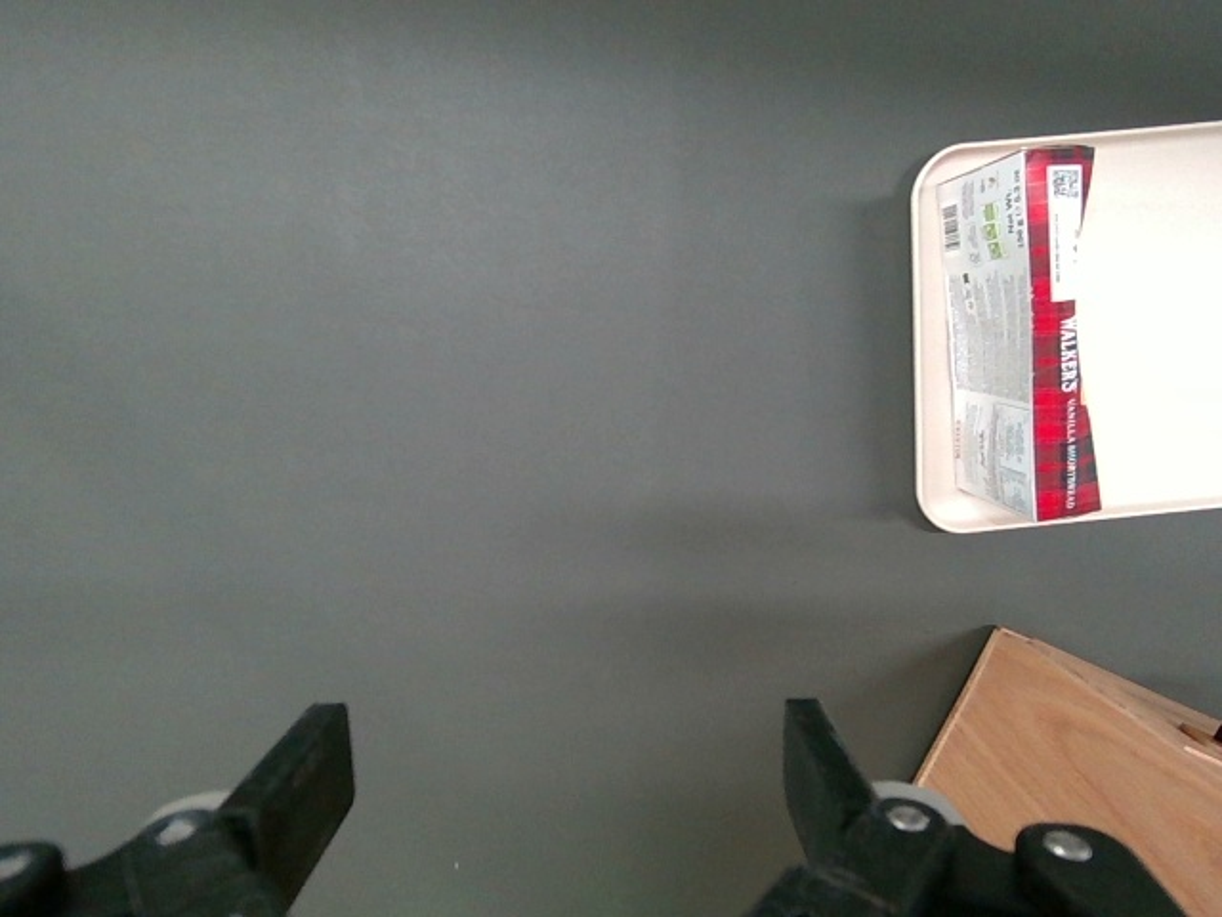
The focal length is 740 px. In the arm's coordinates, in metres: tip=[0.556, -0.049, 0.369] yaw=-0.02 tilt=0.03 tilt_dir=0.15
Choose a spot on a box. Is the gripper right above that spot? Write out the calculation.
Box: at (1032, 337)
Going straight down, the gripper lands at: (581, 460)
Error right in the picture ≈ 0.259 m
Error up in the picture ≈ 0.083 m
Picture right, in the arm's axes = (cos(yaw), sin(yaw)) = (cos(-0.02), sin(-0.02)) = (1.000, -0.020)
Picture up, in the arm's axes = (-sin(yaw), cos(yaw)) = (0.020, 1.000)
Move = error right × picture right + error up × picture up = 0.259 × (1.000, -0.020) + 0.083 × (0.020, 1.000) = (0.261, 0.078) m
Target = tip + move = (0.556, -0.049) + (0.261, 0.078) = (0.817, 0.029) m
Length of the move = √(0.261² + 0.078²) = 0.272 m
Lined up (within 0.02 m)? 0.272 ≥ 0.02, so no
